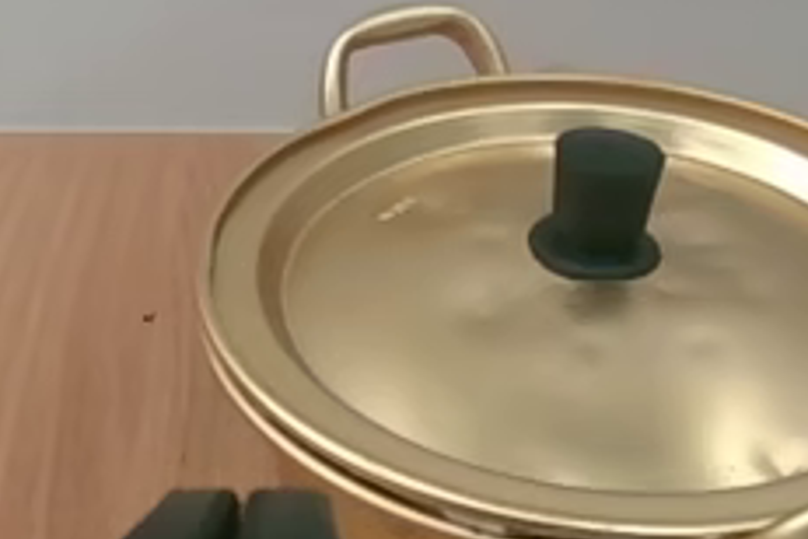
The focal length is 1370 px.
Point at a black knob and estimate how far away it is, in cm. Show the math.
Position in the image: (596, 204)
Opposite edges: (592, 281), (602, 128)
Size in the image = √((602 - 592)² + (281 - 128)²) = 153 px
True size ≈ 3.1 cm
Depth = focal length × true size / size in the image = 1370 × 3.1 / 153 = 27.8 cm
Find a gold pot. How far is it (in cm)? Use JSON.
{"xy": [617, 428], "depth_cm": 24.6}
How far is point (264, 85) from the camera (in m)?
0.487
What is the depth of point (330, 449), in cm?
23.6
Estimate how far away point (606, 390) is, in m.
0.253
